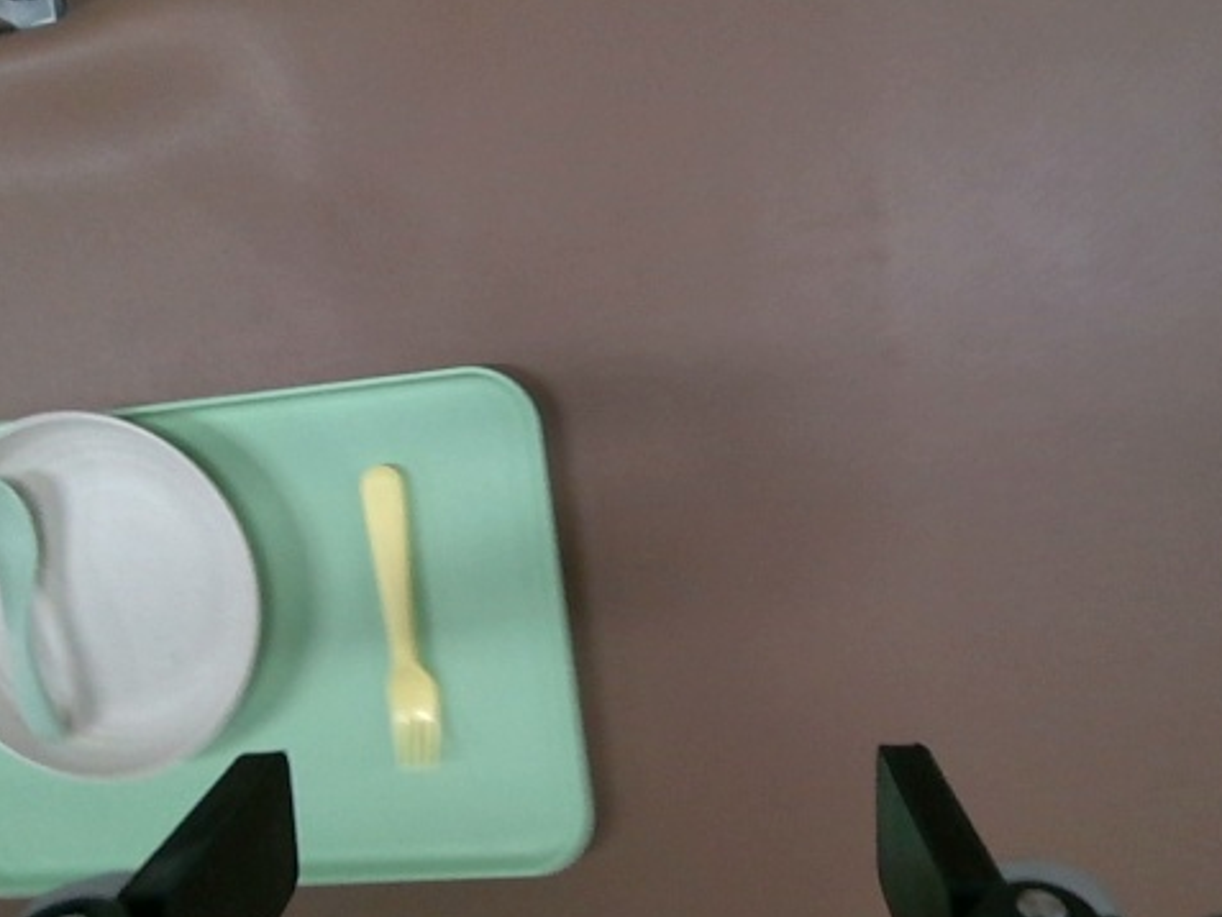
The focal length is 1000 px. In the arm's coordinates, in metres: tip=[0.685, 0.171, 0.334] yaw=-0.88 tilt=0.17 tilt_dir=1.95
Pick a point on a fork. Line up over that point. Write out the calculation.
Fork: pixel (416, 692)
Spot straight below the gripper: (732, 478)
Error right in the picture ≈ -0.167 m
Error up in the picture ≈ -0.114 m
Picture right, in the arm's axes = (cos(yaw), sin(yaw)) = (cos(-0.88), sin(-0.88)) = (0.637, -0.771)
Picture up, in the arm's axes = (-sin(yaw), cos(yaw)) = (0.771, 0.637)
Move = error right × picture right + error up × picture up = -0.167 × (0.637, -0.771) + (-0.114) × (0.771, 0.637) = (-0.194, 0.056) m
New position = tip + move = (0.685, 0.171) + (-0.194, 0.056) = (0.491, 0.227) m
Distance to move = √((-0.194)² + 0.056²) = 0.202 m
Lined up to begin with (within 0.02 m)? 0.202 ≥ 0.02, so no
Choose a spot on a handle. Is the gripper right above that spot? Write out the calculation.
Handle: pixel (380, 485)
Spot straight below the gripper: (732, 478)
Error right in the picture ≈ -0.181 m
Error up in the picture ≈ -0.004 m
Picture right, in the arm's axes = (cos(yaw), sin(yaw)) = (cos(-0.88), sin(-0.88)) = (0.637, -0.771)
Picture up, in the arm's axes = (-sin(yaw), cos(yaw)) = (0.771, 0.637)
Move = error right × picture right + error up × picture up = -0.181 × (0.637, -0.771) + (-0.004) × (0.771, 0.637) = (-0.118, 0.137) m
New position = tip + move = (0.685, 0.171) + (-0.118, 0.137) = (0.567, 0.308) m
Distance to move = √((-0.118)² + 0.137²) = 0.181 m
Lined up (within 0.02 m)? 0.181 ≥ 0.02, so no
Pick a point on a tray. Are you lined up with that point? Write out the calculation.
Tray: pixel (500, 808)
Spot straight below the gripper: (732, 478)
Error right in the picture ≈ -0.123 m
Error up in the picture ≈ -0.175 m
Picture right, in the arm's axes = (cos(yaw), sin(yaw)) = (cos(-0.88), sin(-0.88)) = (0.637, -0.771)
Picture up, in the arm's axes = (-sin(yaw), cos(yaw)) = (0.771, 0.637)
Move = error right × picture right + error up × picture up = -0.123 × (0.637, -0.771) + (-0.175) × (0.771, 0.637) = (-0.213, -0.017) m
New position = tip + move = (0.685, 0.171) + (-0.213, -0.017) = (0.472, 0.154) m
Distance to move = √((-0.213)² + (-0.017)²) = 0.214 m
Lined up (within 0.02 m)? 0.214 ≥ 0.02, so no
